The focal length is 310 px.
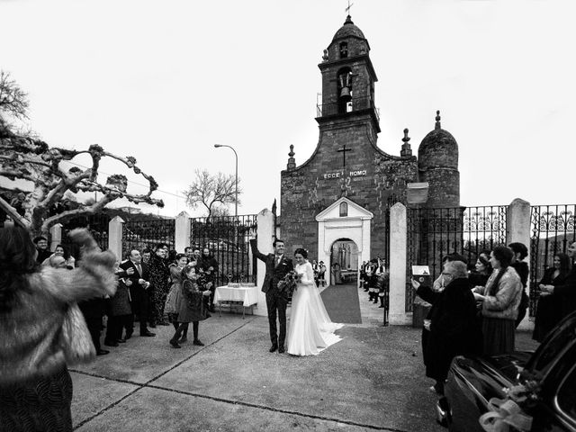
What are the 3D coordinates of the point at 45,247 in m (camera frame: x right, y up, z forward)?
(-4.88, -0.63, 6.22)

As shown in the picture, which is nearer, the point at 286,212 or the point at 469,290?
the point at 469,290

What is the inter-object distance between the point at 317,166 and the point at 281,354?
17.0m

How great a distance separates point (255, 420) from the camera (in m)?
3.34

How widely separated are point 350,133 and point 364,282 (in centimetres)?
1003

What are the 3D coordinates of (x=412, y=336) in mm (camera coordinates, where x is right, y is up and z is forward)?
(2757, -2658, 6832)

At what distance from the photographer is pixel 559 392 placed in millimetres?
1449

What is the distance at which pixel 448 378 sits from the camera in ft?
8.49

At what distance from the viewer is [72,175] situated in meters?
10.8

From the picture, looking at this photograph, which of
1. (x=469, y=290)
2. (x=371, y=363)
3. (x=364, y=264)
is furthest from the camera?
(x=364, y=264)

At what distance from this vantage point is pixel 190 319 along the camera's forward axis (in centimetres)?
588

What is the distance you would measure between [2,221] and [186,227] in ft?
28.1

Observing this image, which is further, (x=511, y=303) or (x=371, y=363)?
(x=371, y=363)

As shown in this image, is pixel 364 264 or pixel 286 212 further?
pixel 286 212

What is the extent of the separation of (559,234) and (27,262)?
387 inches

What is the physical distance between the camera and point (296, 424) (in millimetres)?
3283

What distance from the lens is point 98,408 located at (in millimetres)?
3561

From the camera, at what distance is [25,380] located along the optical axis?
170 cm

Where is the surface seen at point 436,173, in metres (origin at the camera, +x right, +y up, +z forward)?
(10.37, 3.00, 21.64)

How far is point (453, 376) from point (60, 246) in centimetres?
634

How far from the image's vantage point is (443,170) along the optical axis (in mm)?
21531

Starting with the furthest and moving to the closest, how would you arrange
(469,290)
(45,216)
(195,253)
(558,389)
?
(45,216) → (195,253) → (469,290) → (558,389)

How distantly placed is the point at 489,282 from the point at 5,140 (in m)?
15.0
